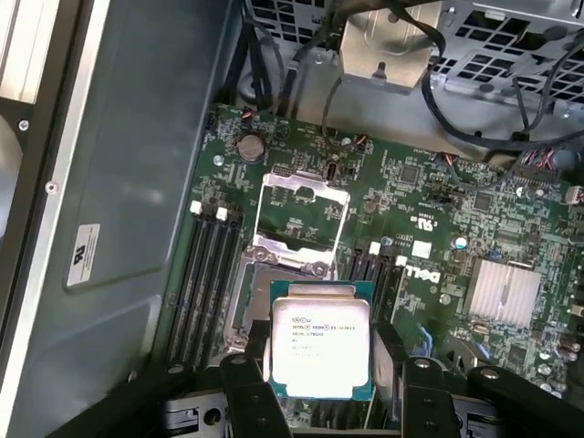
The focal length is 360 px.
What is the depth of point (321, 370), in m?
0.151
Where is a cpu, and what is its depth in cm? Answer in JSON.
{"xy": [322, 339], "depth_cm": 15.1}
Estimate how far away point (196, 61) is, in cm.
24.2
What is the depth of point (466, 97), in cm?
28.8
